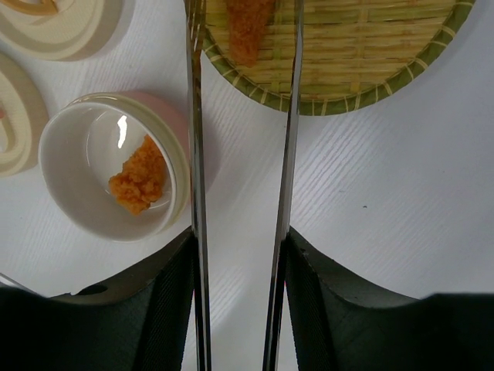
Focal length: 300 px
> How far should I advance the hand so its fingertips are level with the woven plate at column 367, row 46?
Roughly 11.6 centimeters.
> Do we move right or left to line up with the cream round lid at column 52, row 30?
Left.
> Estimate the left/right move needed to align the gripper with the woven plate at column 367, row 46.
8.3 centimeters right.
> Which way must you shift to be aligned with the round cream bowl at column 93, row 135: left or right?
Left.
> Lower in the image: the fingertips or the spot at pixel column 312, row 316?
The spot at pixel column 312, row 316.
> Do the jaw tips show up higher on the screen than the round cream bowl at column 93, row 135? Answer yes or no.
No.
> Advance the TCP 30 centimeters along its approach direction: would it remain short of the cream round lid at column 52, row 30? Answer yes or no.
No.
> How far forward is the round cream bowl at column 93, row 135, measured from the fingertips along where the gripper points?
Roughly 11.5 centimeters.
